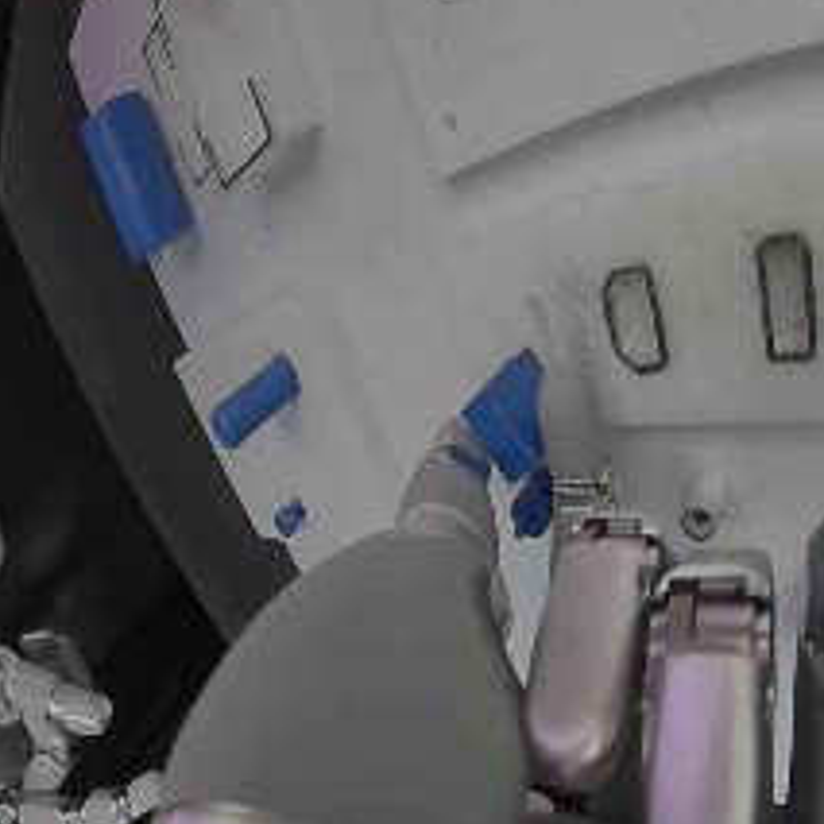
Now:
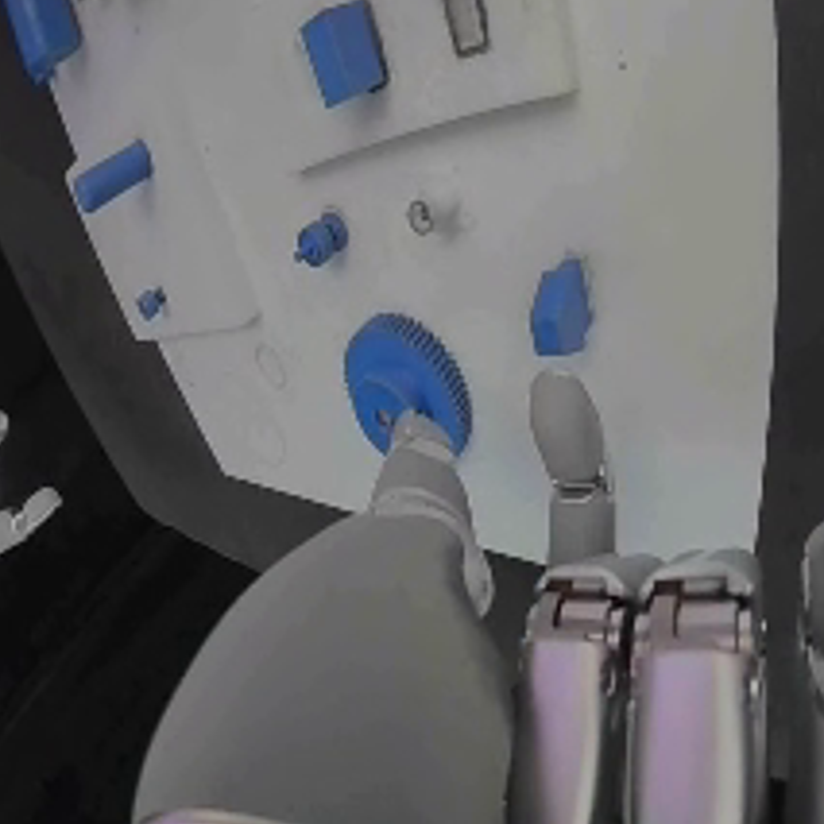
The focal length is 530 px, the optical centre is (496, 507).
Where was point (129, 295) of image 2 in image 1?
[263, 513]
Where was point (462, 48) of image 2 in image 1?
[776, 351]
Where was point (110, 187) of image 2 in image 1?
[251, 416]
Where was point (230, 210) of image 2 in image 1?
[400, 443]
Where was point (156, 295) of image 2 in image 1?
[295, 510]
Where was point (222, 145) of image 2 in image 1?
[395, 375]
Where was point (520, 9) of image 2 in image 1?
out of view
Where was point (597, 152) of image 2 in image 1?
out of view
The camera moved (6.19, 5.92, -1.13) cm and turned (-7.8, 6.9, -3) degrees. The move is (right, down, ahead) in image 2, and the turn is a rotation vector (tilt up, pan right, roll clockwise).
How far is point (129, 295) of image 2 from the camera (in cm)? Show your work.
Match in image 1: (263, 513)
Lens distortion: too large to triangulate
Depth ≈ 27.9 cm
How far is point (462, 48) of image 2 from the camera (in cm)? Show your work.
Match in image 1: (776, 351)
Lens distortion: too large to triangulate
Depth ≈ 12.3 cm
